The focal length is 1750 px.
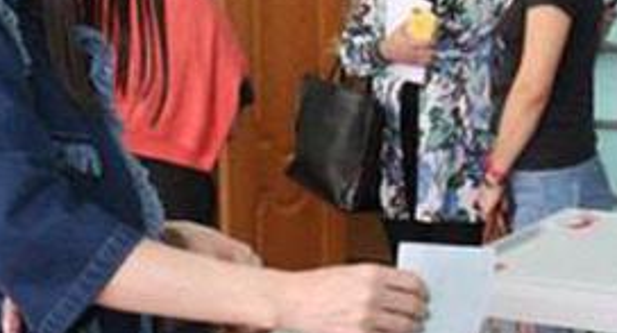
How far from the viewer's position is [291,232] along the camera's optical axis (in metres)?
5.20

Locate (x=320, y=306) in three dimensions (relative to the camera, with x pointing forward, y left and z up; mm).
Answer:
(1357, -10, -109)

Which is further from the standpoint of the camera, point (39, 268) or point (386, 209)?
point (386, 209)

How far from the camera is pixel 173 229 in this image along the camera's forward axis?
1.81 metres

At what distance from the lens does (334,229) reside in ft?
18.0

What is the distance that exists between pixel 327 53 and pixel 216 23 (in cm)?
164

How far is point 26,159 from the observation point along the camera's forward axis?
1.42 metres

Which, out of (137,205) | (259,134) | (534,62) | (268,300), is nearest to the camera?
(268,300)

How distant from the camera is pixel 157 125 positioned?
3.69 metres

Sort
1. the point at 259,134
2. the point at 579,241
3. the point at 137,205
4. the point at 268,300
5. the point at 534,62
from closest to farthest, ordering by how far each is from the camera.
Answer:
the point at 268,300, the point at 137,205, the point at 579,241, the point at 534,62, the point at 259,134

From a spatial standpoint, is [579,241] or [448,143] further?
[448,143]

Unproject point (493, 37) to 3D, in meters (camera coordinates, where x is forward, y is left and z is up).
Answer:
(3.63, -0.38, 0.27)

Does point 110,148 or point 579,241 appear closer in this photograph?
point 110,148

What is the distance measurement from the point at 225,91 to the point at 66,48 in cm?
218

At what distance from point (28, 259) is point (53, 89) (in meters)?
0.19

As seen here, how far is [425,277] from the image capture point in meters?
1.36

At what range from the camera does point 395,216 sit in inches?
148

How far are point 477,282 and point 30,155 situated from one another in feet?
1.24

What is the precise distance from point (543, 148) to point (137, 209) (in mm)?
1792

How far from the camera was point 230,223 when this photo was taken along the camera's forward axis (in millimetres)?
4899

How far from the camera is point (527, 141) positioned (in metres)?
3.31

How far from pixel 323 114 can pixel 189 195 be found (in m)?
0.36

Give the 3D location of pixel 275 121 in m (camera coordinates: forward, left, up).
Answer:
(5.12, 0.10, 0.13)
